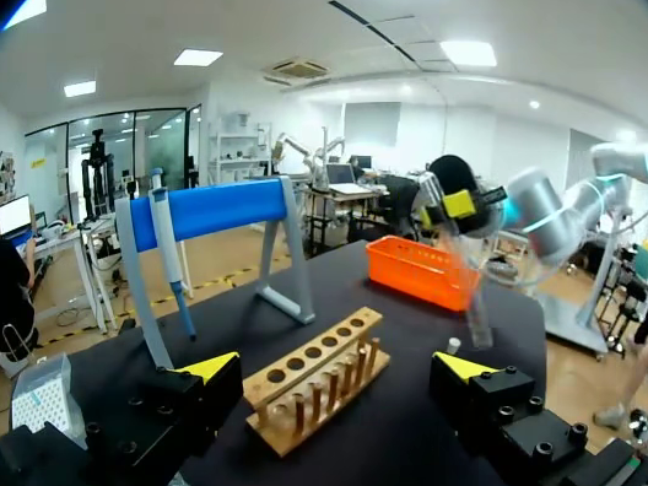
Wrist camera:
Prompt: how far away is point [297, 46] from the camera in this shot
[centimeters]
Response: About 269.3 centimeters.

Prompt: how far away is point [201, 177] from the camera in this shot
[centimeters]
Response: About 449.0 centimeters.

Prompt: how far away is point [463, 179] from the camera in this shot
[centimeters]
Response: About 32.2 centimeters.

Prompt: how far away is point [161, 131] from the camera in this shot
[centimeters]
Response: About 446.6 centimeters.

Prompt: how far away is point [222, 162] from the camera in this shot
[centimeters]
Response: About 425.8 centimeters.

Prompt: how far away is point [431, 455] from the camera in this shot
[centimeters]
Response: About 22.2 centimeters.

